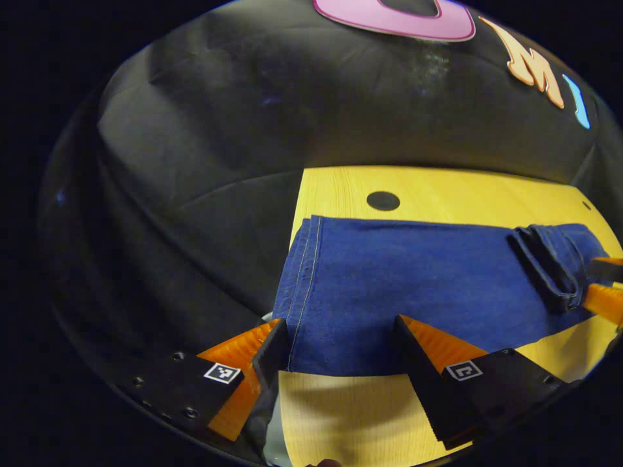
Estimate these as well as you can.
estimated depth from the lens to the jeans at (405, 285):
199 millimeters
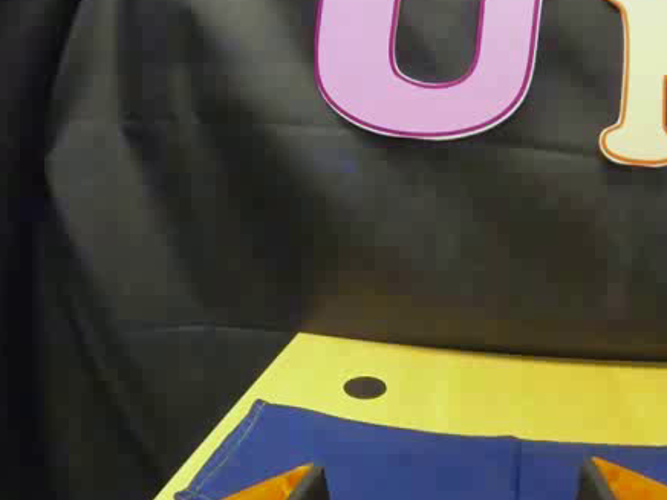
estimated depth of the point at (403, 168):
582 millimeters
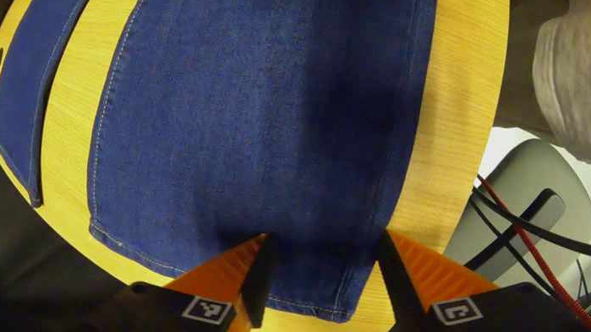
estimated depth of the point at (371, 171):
117 millimeters
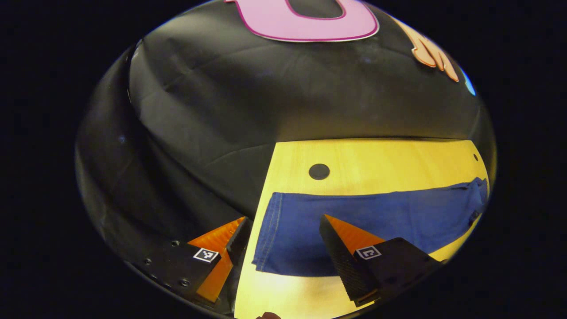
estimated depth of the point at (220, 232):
102 millimeters
